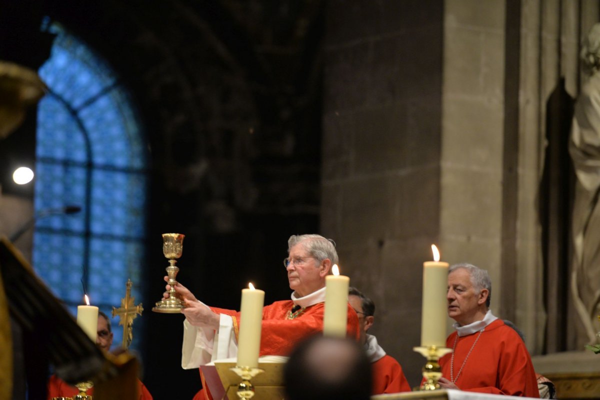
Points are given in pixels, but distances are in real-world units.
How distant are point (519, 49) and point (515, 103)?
43 cm

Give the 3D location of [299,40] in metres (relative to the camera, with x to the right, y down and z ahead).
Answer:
(0.00, -2.00, 27.05)

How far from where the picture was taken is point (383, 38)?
17323mm

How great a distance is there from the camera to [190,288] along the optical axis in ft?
85.0

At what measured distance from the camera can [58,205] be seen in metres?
25.4

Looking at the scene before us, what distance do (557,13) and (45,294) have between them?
420 inches

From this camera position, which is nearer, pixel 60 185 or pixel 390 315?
pixel 390 315

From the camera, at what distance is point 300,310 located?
36.2 feet

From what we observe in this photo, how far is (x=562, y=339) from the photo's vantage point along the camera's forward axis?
613 inches

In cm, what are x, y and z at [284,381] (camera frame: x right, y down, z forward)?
(-3, 38, 449)

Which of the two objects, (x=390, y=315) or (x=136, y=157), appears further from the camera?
(x=136, y=157)

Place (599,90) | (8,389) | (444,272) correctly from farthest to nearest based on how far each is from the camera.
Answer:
(599,90) → (444,272) → (8,389)

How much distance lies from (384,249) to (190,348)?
19.9 feet

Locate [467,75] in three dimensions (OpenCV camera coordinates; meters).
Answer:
(1.25, -0.93, 16.14)

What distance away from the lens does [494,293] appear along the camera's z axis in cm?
1549

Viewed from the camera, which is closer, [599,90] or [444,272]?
[444,272]

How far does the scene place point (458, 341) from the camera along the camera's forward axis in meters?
11.8

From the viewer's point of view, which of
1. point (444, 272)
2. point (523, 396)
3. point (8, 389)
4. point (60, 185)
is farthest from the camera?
point (60, 185)

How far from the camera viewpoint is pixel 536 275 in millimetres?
15689

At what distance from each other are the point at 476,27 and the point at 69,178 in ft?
35.4

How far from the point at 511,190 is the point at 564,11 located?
1466mm

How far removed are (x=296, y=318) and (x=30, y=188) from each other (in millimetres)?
12313

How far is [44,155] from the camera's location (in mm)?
25898
